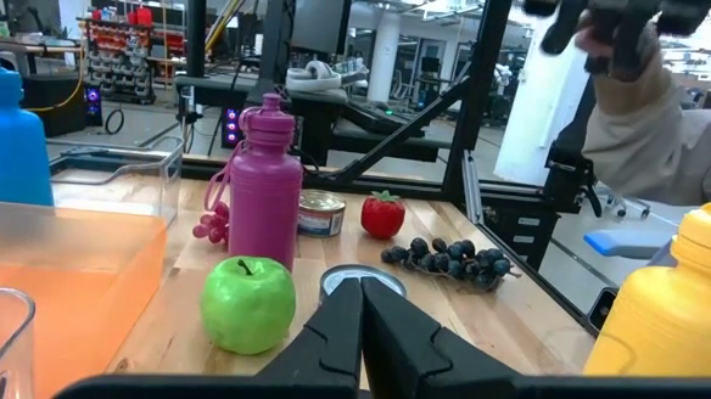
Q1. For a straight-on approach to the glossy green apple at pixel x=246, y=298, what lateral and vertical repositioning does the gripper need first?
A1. 0.070 m left; 0.101 m down

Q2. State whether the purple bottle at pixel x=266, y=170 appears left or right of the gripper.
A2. left

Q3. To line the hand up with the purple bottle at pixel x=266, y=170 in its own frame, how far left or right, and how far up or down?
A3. 0.068 m left; 0.028 m down

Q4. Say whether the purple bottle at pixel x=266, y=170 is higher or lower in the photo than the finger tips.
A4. higher

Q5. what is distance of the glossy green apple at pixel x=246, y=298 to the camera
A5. about 0.299 m

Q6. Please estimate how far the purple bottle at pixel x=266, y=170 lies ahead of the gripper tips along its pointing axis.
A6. about 0.280 m

